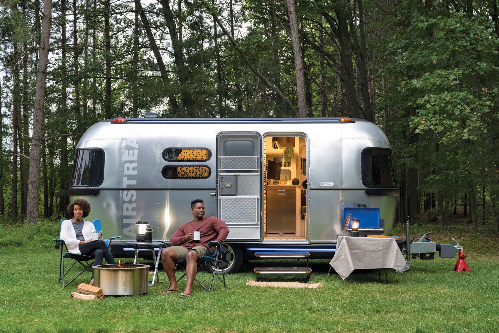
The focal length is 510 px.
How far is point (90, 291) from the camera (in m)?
5.582
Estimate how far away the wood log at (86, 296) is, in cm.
550.0
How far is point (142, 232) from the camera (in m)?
7.145
